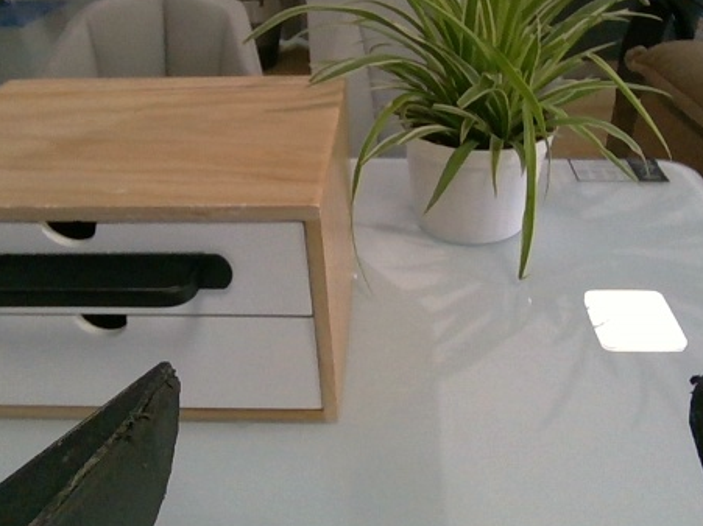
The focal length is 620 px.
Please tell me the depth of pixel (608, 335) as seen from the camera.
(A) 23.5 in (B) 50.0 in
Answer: A
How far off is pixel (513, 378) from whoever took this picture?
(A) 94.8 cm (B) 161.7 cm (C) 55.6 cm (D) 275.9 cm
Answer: C
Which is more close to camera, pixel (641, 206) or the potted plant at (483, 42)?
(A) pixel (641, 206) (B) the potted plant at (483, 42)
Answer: B
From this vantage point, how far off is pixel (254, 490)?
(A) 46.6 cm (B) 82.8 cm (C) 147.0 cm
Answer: A
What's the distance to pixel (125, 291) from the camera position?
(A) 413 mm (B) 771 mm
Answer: A
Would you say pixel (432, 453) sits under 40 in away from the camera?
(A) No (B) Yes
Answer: B
